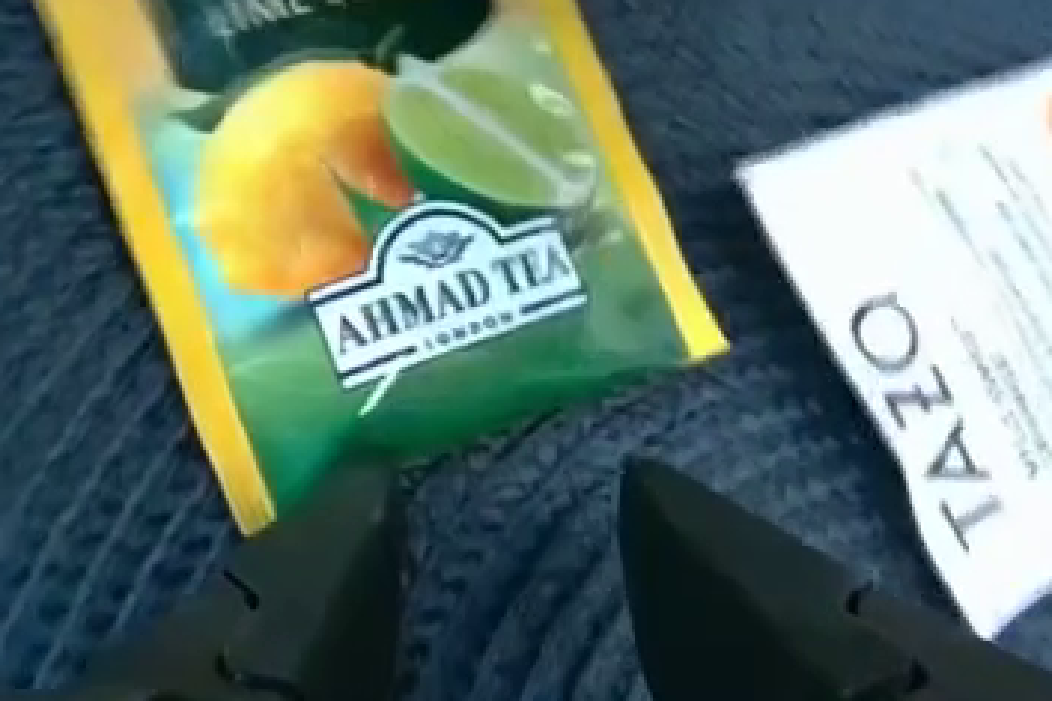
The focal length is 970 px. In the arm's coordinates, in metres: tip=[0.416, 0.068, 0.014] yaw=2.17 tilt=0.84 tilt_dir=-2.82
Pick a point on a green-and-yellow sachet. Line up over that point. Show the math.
Green-and-yellow sachet: pixel (376, 231)
Going straight down, the gripper lands at: (517, 497)
Offset right in the image ≈ -0.018 m
Offset up in the image ≈ 0.028 m
Image right, in the arm's axes = (cos(yaw), sin(yaw)) = (cos(2.17), sin(2.17)) = (-0.564, 0.826)
Image up, in the arm's axes = (-sin(yaw), cos(yaw)) = (-0.826, -0.564)
Move = offset right × image right + offset up × image up = -0.018 × (-0.564, 0.826) + 0.028 × (-0.826, -0.564) = (-0.013, -0.031) m
Target = tip + move = (0.416, 0.068) + (-0.013, -0.031) = (0.403, 0.037) m
Distance to move = √((-0.013)² + (-0.031)²) = 0.034 m
Lined up to begin with (within 0.02 m)? 0.034 ≥ 0.02, so no
